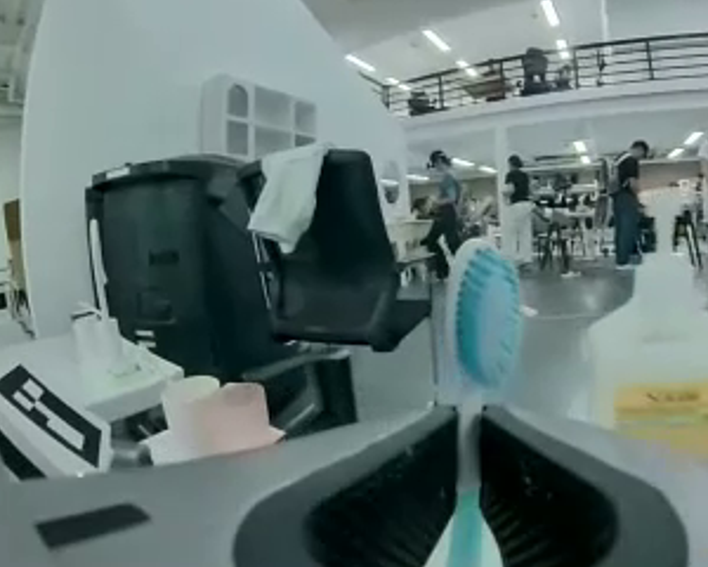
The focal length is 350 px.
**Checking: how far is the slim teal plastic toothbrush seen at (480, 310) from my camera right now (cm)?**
About 9.5cm.

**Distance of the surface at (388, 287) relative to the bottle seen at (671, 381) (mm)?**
That's roughly 952mm.

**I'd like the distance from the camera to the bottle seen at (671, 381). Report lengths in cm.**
14.2cm.

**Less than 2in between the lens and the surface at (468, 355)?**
no

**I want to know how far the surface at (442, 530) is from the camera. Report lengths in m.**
I'd estimate 0.101m.

